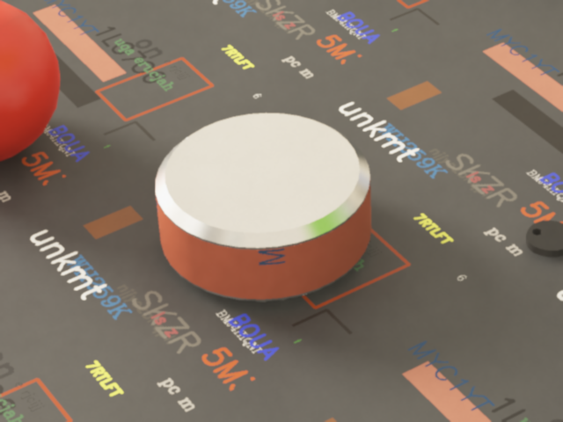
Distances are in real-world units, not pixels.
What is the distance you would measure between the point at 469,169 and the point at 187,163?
125 mm

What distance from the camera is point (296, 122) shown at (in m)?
0.806

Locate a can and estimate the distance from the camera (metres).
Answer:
(264, 207), 0.764 metres

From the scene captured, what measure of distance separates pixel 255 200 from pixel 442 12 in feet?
0.660

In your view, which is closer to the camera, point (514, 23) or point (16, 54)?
point (16, 54)

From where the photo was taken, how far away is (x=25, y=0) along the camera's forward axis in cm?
95.2

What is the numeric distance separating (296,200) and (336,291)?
40 millimetres

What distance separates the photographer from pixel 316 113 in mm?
869

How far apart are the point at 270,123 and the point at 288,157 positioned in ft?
0.081

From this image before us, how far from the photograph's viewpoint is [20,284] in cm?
78.9

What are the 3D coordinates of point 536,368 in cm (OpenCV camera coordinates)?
(9.5, 5.9, 73.8)

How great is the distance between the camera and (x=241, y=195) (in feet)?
2.527

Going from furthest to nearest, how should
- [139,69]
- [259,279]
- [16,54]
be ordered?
[139,69] > [16,54] > [259,279]

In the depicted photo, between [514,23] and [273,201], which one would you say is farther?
[514,23]

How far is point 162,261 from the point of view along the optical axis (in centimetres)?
79.6

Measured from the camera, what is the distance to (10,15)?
82.7 cm

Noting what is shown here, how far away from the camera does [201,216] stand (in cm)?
76.1

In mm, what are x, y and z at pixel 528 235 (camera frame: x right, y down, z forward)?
(99, 10, 793)
